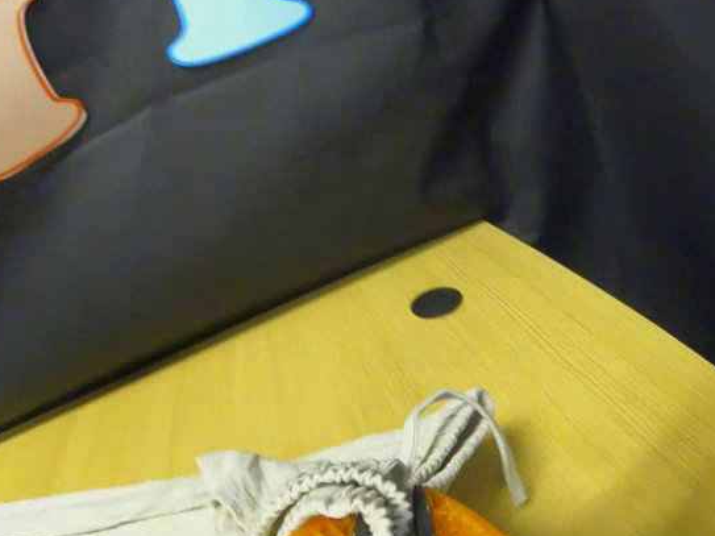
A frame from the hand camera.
Give me the depth of pixel (91,381). Use millimetres. Number only.

462

Next: pixel (80,137) or pixel (561,433), which is closer to the camera?

pixel (561,433)

is pixel (303,88) further away than 600mm from cam
Reply YES or NO.

NO

How much further from the camera does pixel (119,265) appear to be than pixel (250,28), in millimetres? Number only.

55

What depth does the camera see pixel (660,261) at, in millimetres? Number only.

486

I need the actual distance from pixel (119,265) to pixel (303,88), not the on-screen one. Use millimetres. Number only.

289

